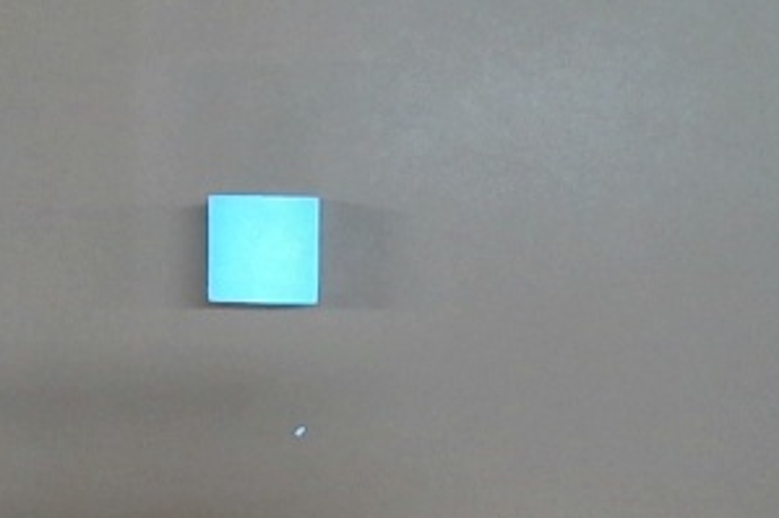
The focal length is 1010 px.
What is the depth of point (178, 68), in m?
0.594
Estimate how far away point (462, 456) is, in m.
0.634
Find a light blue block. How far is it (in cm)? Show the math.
Location: (264, 235)
Opposite edges: (209, 251), (319, 251)
Size in pixels = 319 - 209 = 110 px
Physical size ≈ 6.0 cm
Distance = focal length * physical size / size in pixels = 1010 * 6.0 / 110 = 55.1 cm
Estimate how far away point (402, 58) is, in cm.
59.0
